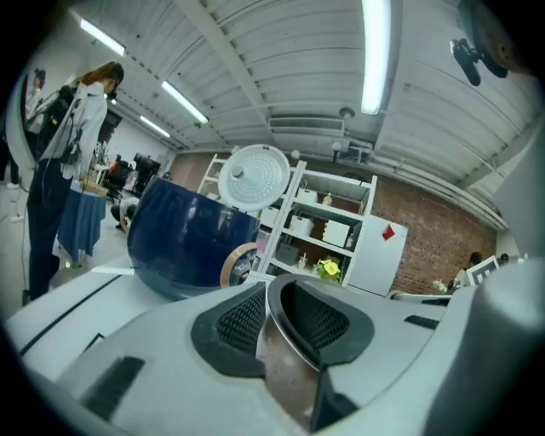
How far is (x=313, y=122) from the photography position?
5.373 feet

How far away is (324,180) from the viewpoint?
66.86 inches

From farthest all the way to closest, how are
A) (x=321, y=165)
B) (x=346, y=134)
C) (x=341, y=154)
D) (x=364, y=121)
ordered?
(x=321, y=165)
(x=341, y=154)
(x=346, y=134)
(x=364, y=121)

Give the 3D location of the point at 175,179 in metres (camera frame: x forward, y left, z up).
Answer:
(4.095, 3.906, 1.483)

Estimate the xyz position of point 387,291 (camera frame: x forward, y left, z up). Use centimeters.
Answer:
(107.9, -124.8, -84.5)

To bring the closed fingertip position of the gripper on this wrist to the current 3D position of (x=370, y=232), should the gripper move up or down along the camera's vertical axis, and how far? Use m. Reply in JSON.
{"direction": "down", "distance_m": 0.121}

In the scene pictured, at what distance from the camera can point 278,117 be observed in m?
2.024

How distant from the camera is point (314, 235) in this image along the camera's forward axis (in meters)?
2.063

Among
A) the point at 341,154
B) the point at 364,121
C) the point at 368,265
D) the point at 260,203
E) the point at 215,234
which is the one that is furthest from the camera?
the point at 341,154

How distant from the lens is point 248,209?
1.339 feet

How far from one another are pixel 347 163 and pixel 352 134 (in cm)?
49.4

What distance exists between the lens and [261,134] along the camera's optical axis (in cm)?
268.1

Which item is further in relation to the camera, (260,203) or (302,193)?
(302,193)

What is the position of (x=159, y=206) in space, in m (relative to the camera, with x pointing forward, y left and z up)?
(0.146, 0.168, 0.016)

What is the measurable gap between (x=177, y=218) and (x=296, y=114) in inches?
97.51

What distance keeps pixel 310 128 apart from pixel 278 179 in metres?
1.853

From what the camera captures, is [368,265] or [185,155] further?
[185,155]

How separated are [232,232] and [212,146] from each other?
185.71 inches

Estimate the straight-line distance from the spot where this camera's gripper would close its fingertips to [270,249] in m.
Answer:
1.540

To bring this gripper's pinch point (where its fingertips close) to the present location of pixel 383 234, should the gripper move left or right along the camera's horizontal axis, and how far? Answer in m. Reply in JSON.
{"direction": "right", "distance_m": 1.205}

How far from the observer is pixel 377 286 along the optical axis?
1136 mm

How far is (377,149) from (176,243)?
2514mm

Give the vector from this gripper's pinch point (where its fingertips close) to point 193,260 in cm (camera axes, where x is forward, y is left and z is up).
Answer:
(5.1, 12.8, -0.8)

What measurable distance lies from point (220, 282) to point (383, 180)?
2.693 metres

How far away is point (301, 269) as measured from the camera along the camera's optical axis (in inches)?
59.34

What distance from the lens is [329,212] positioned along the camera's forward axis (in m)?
1.537

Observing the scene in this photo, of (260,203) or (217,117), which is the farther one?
(217,117)
